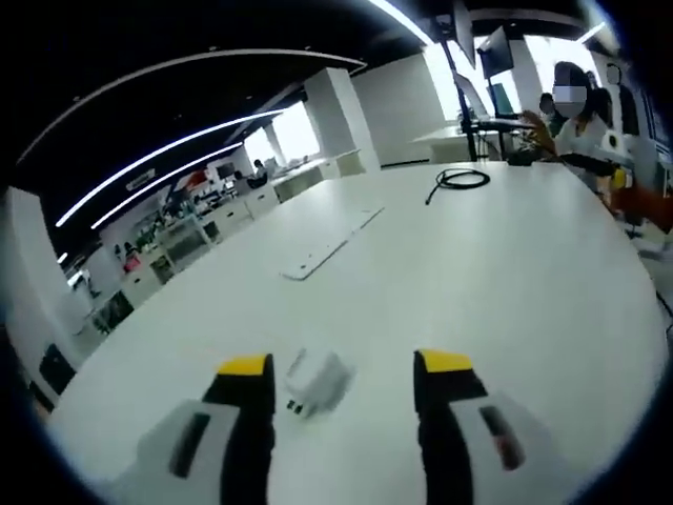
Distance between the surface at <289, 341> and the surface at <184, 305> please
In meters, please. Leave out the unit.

0.360

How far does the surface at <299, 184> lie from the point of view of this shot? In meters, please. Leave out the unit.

3.133

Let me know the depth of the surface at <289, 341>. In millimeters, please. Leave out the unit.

246

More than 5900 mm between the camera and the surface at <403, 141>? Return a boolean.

false

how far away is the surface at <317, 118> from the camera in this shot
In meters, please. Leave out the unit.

4.129

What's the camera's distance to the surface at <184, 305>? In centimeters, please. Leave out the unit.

42.3

